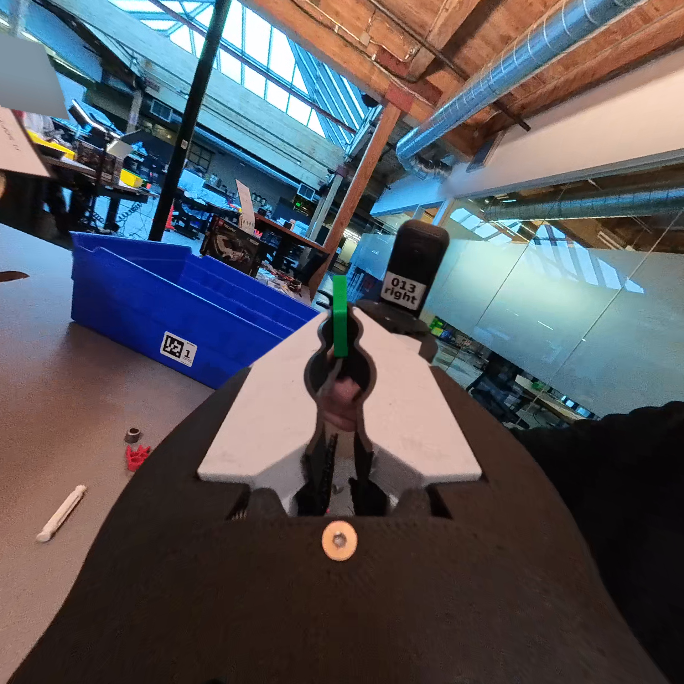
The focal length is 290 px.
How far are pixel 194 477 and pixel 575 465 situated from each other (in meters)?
0.44

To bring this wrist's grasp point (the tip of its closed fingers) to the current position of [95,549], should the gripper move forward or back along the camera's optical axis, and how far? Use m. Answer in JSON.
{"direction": "back", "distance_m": 0.100}

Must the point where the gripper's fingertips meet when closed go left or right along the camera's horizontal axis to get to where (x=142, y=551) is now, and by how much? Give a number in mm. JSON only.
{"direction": "left", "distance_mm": 36}

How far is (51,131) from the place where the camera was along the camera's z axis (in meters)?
2.25

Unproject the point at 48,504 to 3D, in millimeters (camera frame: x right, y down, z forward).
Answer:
(-178, 99, 174)

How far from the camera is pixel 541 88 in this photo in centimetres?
291.4

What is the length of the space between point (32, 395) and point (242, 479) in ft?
0.94

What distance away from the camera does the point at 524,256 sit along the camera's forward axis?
2.51m

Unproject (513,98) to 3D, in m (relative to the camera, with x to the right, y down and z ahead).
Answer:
(1.910, -2.708, 3.196)

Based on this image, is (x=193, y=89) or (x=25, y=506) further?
(x=193, y=89)

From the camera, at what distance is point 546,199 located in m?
3.23

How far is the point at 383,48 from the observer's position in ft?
10.72

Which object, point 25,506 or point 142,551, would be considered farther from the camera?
point 25,506

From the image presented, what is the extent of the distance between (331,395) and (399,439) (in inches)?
7.34

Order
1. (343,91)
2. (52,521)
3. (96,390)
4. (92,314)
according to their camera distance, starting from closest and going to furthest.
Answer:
1. (52,521)
2. (96,390)
3. (92,314)
4. (343,91)

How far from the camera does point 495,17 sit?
8.391 ft

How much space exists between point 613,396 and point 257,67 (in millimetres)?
6748

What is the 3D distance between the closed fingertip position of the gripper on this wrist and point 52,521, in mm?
203

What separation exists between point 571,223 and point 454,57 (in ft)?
7.41

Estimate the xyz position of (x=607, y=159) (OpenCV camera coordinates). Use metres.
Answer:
(1.914, -1.313, 2.068)

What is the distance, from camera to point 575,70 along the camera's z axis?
2563 mm

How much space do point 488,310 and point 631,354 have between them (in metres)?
1.14

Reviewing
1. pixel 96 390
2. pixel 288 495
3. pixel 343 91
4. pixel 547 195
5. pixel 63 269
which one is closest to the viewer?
pixel 288 495

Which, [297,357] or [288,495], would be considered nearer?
[288,495]

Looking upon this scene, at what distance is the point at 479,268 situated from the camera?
117.07 inches

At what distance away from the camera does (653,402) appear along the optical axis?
1.43 metres

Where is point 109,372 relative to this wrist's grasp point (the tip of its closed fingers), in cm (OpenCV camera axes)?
(-23.9, 4.6, 14.3)
